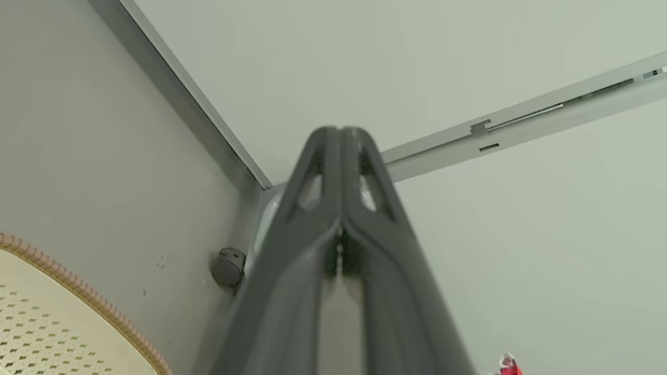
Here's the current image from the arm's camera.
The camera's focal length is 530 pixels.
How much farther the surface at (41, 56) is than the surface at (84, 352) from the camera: 16.3 centimetres.
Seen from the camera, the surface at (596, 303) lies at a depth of 119.6 centimetres.
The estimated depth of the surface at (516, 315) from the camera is 124.0 centimetres.
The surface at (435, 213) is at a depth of 104.1 centimetres.
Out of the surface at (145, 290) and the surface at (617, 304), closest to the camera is the surface at (145, 290).
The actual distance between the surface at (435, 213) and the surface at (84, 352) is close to 68.6 centimetres.
